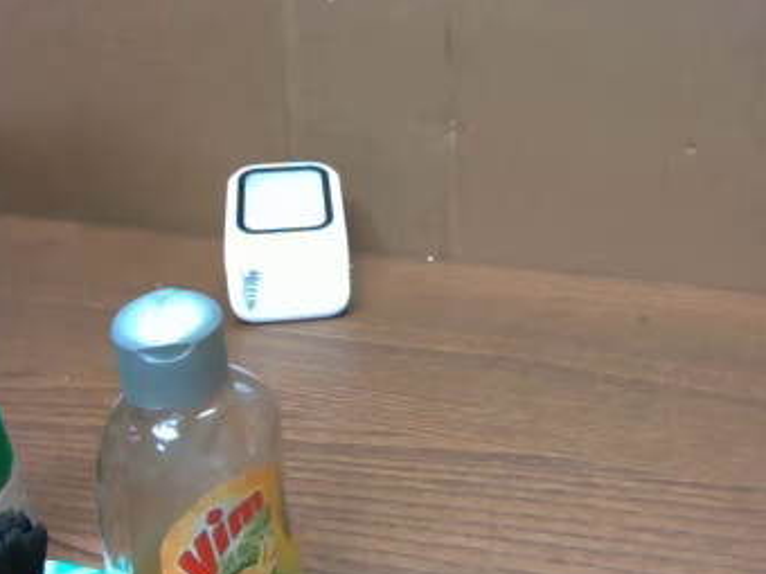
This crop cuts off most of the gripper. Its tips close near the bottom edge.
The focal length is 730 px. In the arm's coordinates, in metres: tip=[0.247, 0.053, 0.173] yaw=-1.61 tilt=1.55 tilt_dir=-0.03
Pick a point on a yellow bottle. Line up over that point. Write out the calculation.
Yellow bottle: at (201, 557)
Going straight down, the gripper lands: below the image
Offset right in the image ~ -0.074 m
Offset up in the image ~ 0.097 m
Image right, in the arm's axes = (cos(yaw), sin(yaw)) = (cos(-1.61), sin(-1.61)) = (-0.039, -0.999)
Image up, in the arm's axes = (-sin(yaw), cos(yaw)) = (0.999, -0.039)
Move = offset right * image right + offset up * image up = -0.074 * (-0.039, -0.999) + 0.097 * (0.999, -0.039) = (0.100, 0.070) m
Goal = tip + move = (0.247, 0.053) + (0.100, 0.070) = (0.347, 0.123) m
Distance to move = sqrt(0.100**2 + 0.070**2) = 0.122 m
Lined up already (within 0.02 m)? 0.122 >= 0.02, so no
